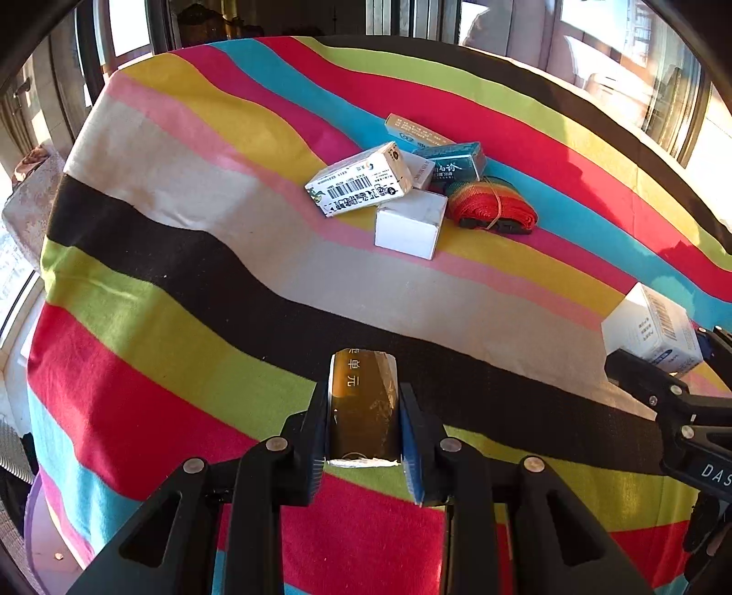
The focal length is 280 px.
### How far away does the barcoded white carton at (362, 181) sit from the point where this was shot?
approximately 7 in

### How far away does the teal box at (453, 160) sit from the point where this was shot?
approximately 8 in

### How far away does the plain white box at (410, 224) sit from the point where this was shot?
approximately 7 in

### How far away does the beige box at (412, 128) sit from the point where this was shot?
approximately 9 in

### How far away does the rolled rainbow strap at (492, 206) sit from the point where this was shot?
approximately 8 in

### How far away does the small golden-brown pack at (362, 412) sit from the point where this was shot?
approximately 4 in

